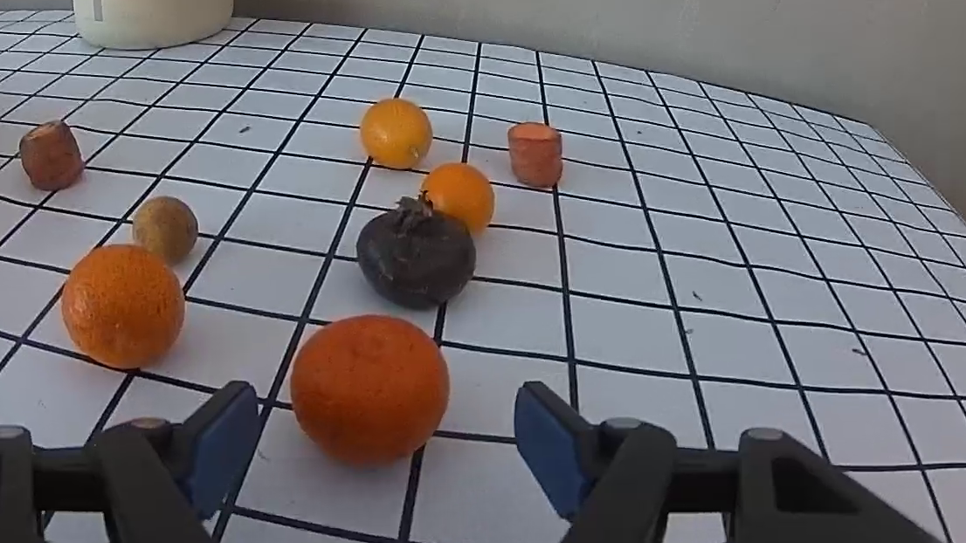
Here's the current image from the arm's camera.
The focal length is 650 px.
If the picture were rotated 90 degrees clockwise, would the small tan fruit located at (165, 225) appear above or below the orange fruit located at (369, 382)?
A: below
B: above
B
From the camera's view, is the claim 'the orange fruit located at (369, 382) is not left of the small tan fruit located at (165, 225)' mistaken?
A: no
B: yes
A
